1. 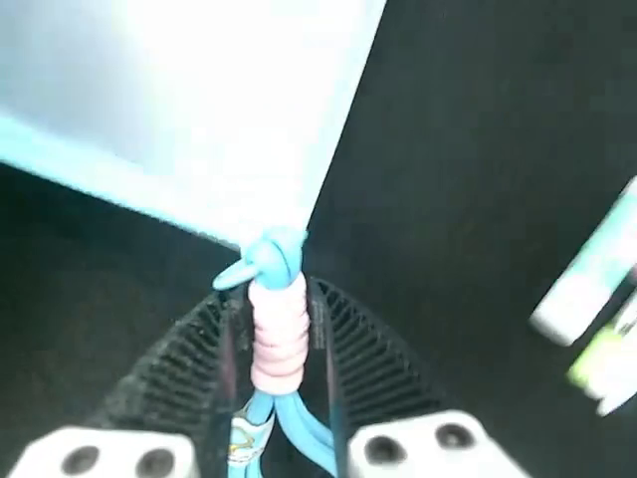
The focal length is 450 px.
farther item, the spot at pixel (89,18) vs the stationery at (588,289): stationery at (588,289)
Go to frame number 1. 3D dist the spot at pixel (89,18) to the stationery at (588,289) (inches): 9.4
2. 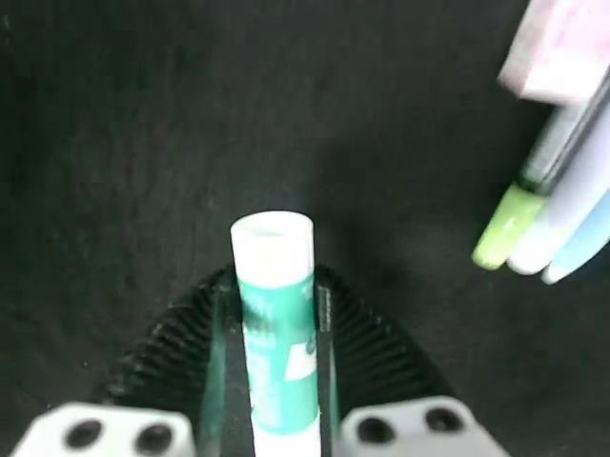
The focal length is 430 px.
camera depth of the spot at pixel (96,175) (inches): 5.4
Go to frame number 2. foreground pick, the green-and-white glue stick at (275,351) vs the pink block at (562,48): pink block
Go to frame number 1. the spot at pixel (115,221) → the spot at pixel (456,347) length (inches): 6.0
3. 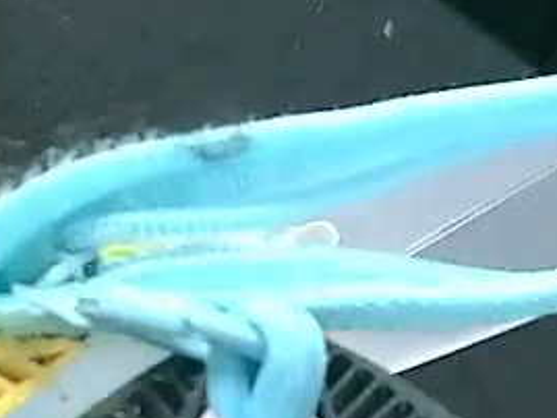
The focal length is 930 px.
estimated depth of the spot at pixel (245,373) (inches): 4.5
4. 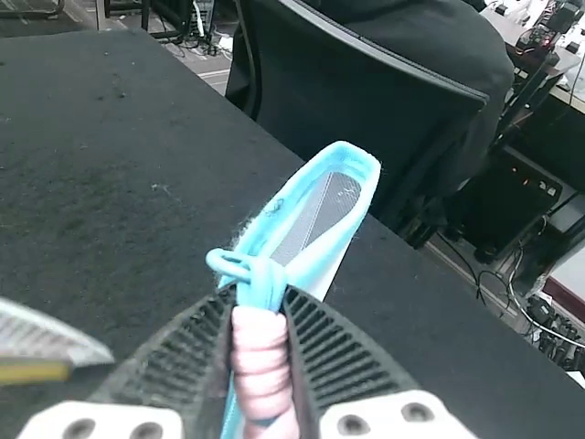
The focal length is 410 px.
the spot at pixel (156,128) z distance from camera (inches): 20.0
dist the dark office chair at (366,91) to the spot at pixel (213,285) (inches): 15.9
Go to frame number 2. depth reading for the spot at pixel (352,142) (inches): 4.9
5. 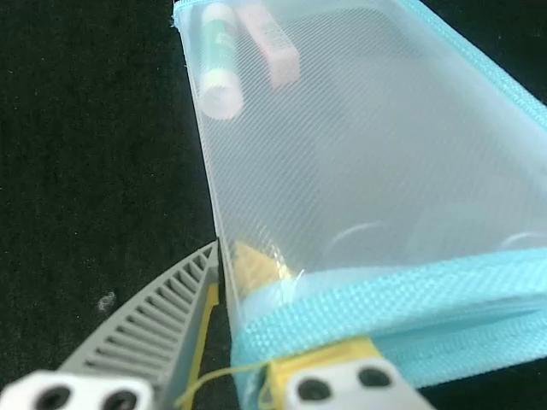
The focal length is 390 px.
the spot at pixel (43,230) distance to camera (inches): 10.9
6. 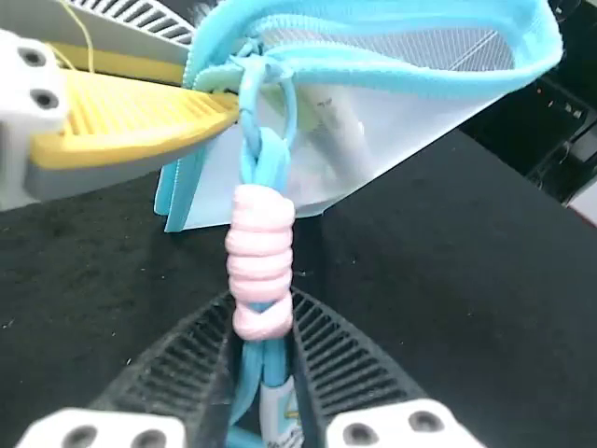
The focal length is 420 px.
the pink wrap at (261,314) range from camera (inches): 4.3
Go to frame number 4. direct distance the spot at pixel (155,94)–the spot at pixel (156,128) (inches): 2.9
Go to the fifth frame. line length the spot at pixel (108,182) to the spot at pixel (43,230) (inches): 2.2
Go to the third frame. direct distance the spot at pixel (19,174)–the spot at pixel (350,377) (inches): 10.8
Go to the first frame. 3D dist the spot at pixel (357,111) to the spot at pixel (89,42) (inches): 4.1
